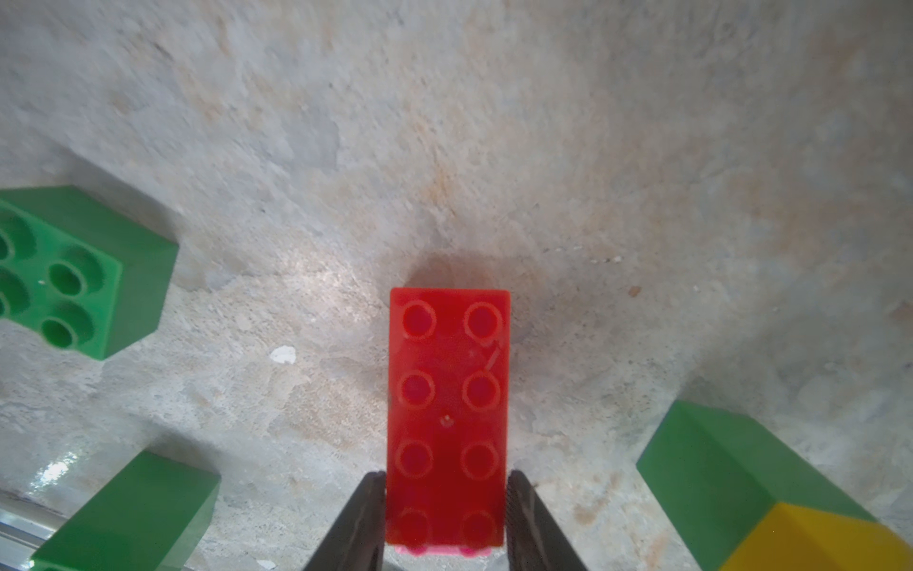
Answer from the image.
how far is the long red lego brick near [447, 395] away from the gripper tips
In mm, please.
29
